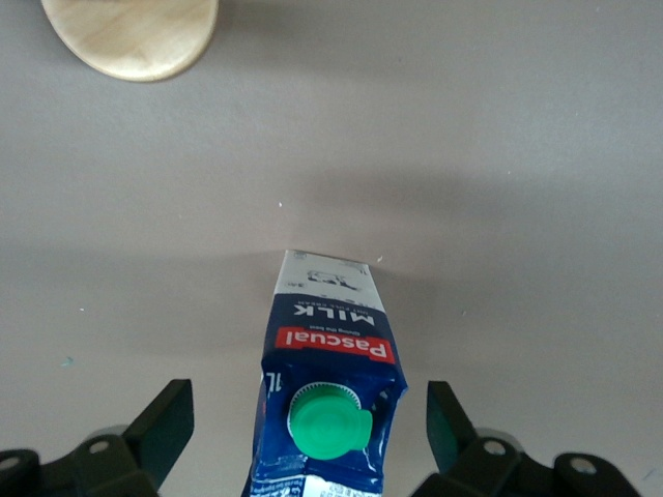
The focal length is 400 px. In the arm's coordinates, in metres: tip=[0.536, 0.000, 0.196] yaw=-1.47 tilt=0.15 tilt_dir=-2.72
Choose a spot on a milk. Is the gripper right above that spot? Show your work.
Milk: at (326, 384)
Going straight down, the gripper lands at: (309, 398)
Error right in the picture ≈ 0.007 m
Error up in the picture ≈ 0.001 m
Picture right, in the arm's axes = (cos(yaw), sin(yaw)) = (cos(-1.47), sin(-1.47)) = (0.101, -0.995)
Picture up, in the arm's axes = (-sin(yaw), cos(yaw)) = (0.995, 0.101)
Move = error right × picture right + error up × picture up = 0.007 × (0.101, -0.995) + 0.001 × (0.995, 0.101) = (0.002, -0.007) m
Target = tip + move = (0.536, 0.000) + (0.002, -0.007) = (0.538, -0.007) m
Distance to move = √(0.002² + (-0.007)²) = 0.007 m
Lined up (within 0.02 m)? 0.007 < 0.02, so yes
